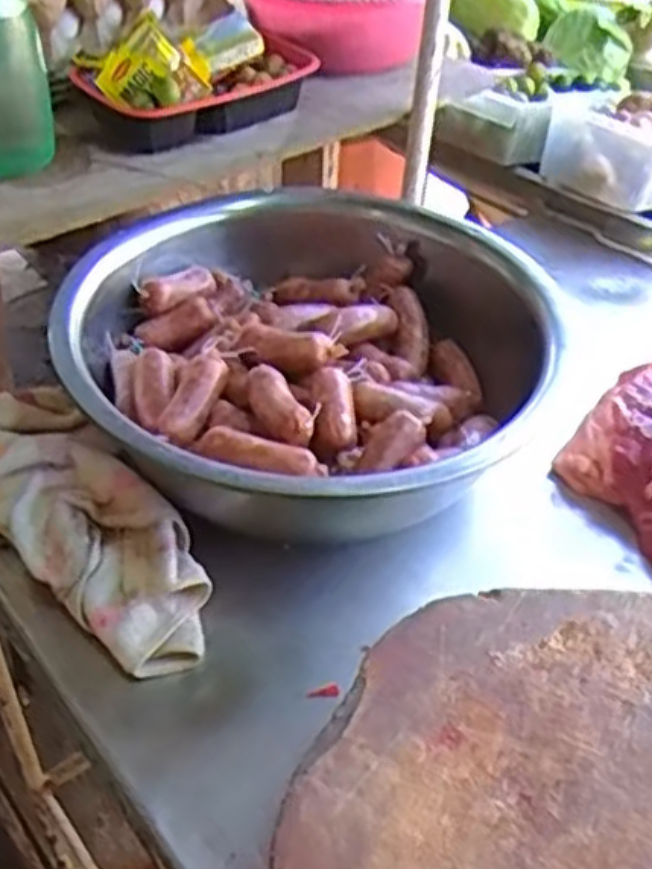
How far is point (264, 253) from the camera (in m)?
0.674
